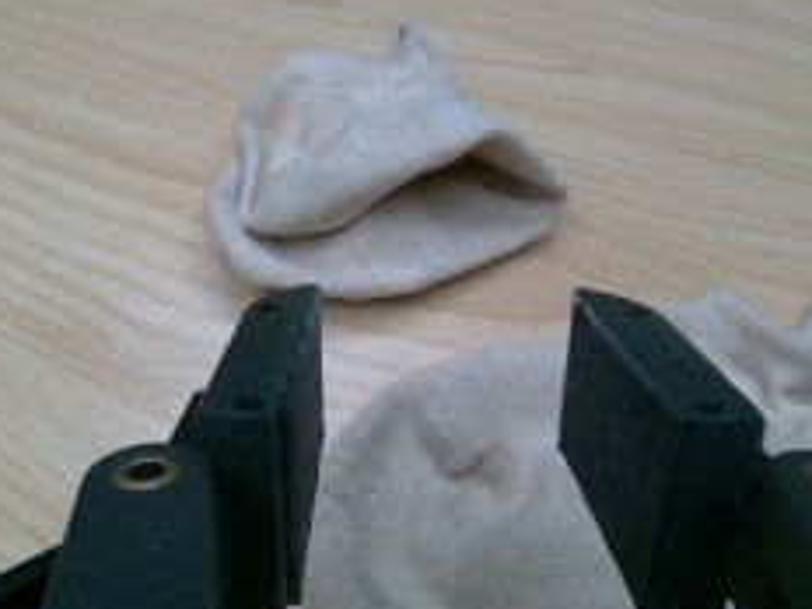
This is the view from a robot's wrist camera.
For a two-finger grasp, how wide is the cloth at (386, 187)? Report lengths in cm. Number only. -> 7.3
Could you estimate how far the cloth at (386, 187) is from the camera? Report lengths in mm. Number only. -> 185
